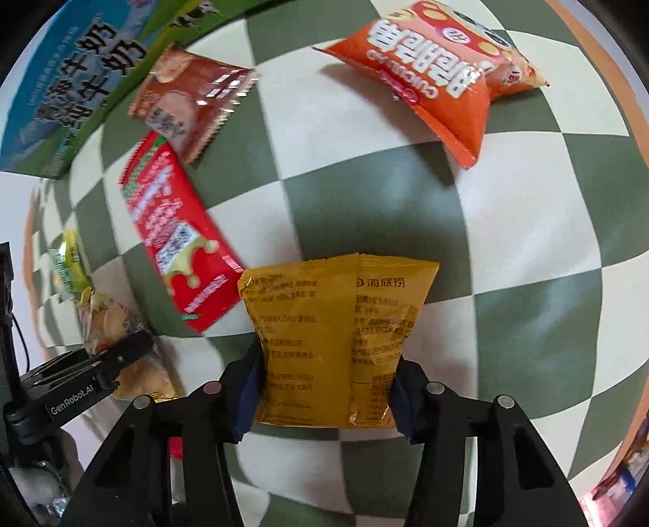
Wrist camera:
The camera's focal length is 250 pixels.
Camera-to-point at x=320, y=81 range (millimetres)? Digits only.
Answer: 91
Find the depth of the point at x=289, y=58. Measure in millimetres. Digits only.
Answer: 92
What distance separates the point at x=512, y=202 from the camera (millimetres)? Digits only.
Answer: 80
Give an estimate of the distance between the point at x=512, y=202 and the point at x=289, y=58. Measure in millimetres. Digits only.
Answer: 126
